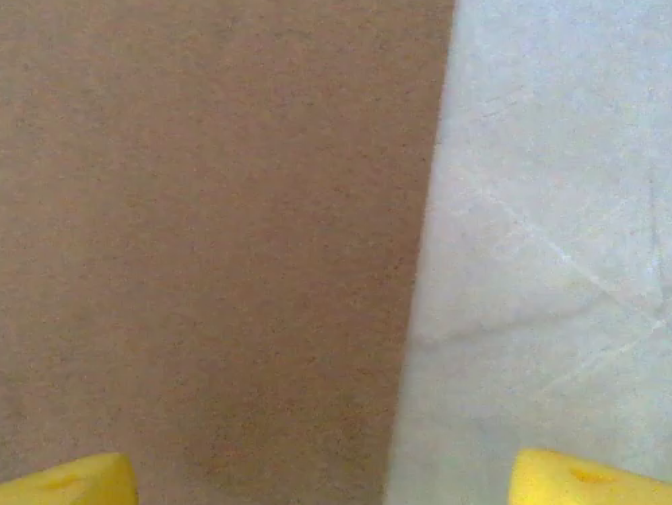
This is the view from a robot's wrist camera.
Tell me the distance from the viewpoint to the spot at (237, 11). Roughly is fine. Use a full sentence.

The spot at (237, 11) lies at roughly 0.11 meters from the camera.

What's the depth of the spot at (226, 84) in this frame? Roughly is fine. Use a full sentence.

From where the picture was taken, the spot at (226, 84) is about 0.11 meters away.

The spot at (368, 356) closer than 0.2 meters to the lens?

Yep.

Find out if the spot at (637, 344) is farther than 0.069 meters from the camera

Yep.

